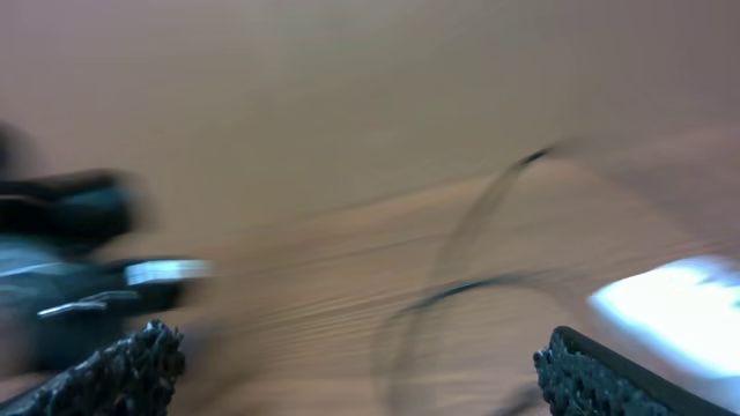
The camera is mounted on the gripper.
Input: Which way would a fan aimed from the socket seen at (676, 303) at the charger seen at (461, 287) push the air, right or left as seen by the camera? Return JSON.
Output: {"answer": "left"}
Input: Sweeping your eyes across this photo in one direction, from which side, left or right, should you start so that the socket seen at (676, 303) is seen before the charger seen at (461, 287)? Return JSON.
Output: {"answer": "right"}
